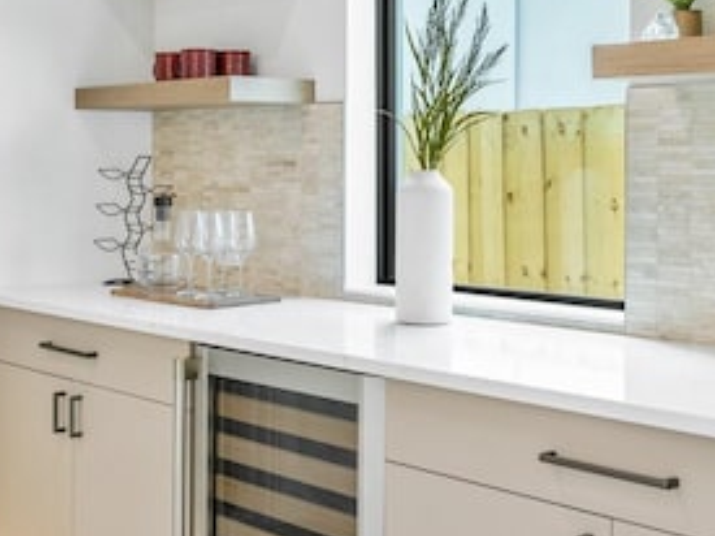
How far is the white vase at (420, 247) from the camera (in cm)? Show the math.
Opposite edges: (424, 170), (423, 326)
True size ~ 34.6 cm
Size in the image = sqrt((424 - 423)**2 + (326 - 170)**2) = 156 px
Focal length ~ 1210 px
Depth = focal length * true size / size in the image = 1210 * 34.6 / 156 = 268.4 cm
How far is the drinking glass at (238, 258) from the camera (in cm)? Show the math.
Opposite edges: (240, 209), (234, 296)
True size ~ 21.2 cm
Size in the image = sqrt((240 - 234)**2 + (296 - 209)**2) = 87 px
Depth = focal length * true size / size in the image = 1210 * 21.2 / 87 = 294.9 cm
